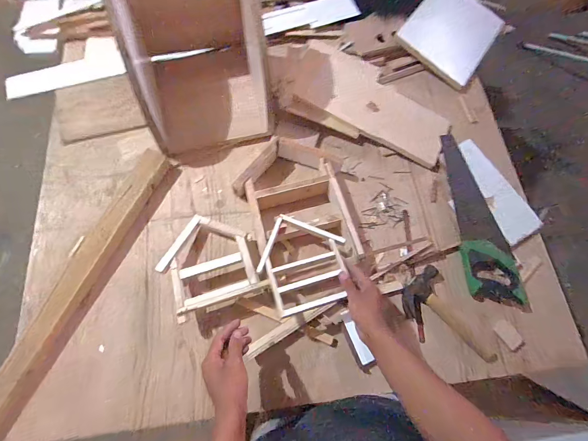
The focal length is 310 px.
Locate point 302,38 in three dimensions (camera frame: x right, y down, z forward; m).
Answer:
(0.025, -0.547, 0.928)

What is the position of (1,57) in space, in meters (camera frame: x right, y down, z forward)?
(-1.249, -0.696, 1.320)

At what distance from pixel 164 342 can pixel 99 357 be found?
12.9 cm

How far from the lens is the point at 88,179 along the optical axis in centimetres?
76.6

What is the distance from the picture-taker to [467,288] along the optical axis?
28.24 inches

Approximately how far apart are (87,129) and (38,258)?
34.7cm

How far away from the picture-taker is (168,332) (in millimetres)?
663

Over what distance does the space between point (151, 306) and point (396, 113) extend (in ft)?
2.586

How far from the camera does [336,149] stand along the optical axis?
82.9 cm

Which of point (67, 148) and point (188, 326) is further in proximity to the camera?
point (67, 148)

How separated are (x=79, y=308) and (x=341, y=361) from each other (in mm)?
571

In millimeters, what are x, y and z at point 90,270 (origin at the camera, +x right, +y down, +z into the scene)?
(-449, 111, 685)

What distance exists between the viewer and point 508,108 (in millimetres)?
870

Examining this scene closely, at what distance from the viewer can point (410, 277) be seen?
72.5 centimetres

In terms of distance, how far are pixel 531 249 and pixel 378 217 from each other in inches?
14.96

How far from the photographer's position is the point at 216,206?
765 millimetres

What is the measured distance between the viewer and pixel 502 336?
0.689 meters

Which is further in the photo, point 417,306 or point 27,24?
point 27,24

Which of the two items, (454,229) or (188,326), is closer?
(188,326)

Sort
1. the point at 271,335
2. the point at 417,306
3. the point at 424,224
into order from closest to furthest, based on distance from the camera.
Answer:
the point at 271,335
the point at 417,306
the point at 424,224

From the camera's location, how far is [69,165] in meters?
0.775

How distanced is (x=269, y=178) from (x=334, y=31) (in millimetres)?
531

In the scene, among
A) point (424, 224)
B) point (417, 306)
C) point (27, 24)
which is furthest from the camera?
point (27, 24)
